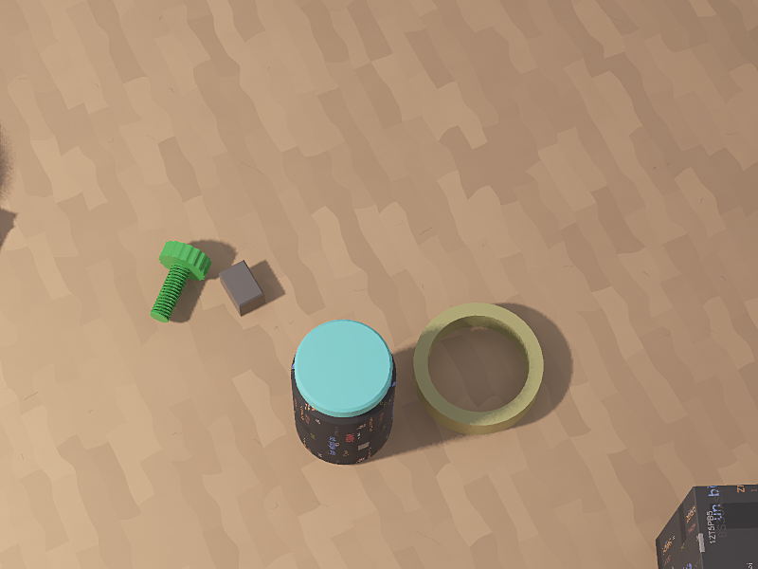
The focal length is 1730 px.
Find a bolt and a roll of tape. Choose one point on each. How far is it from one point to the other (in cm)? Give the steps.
Bolt: pixel (180, 270), depth ~ 130.7 cm
Roll of tape: pixel (495, 322), depth ~ 130.7 cm
Difference in the image plane ~ 24.1 cm
Depth difference = 130.7 - 130.7 = 0.0 cm
Total distance = sqrt(difference in the image plane**2 + depth difference**2) = sqrt(24.1**2 + 0.0**2) = 24.1 cm
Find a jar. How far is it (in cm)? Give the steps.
Position in the image: (343, 392)
Opposite edges: (292, 392), (394, 392)
Size in the image = 394 - 292 = 102 px
Physical size ~ 7.0 cm
Depth = focal length * physical size / size in the image = 1730 * 7.0 / 102 = 118.7 cm
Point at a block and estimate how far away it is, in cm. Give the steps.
Position in the image: (242, 287)
Opposite edges: (230, 267), (254, 309)
Size in the image = sqrt((254 - 230)**2 + (309 - 267)**2) = 48 px
Physical size ~ 3.7 cm
Depth = focal length * physical size / size in the image = 1730 * 3.7 / 48 = 133.4 cm
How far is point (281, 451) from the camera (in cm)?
128.3
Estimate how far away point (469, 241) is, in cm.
134.9
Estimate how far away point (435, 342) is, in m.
1.308
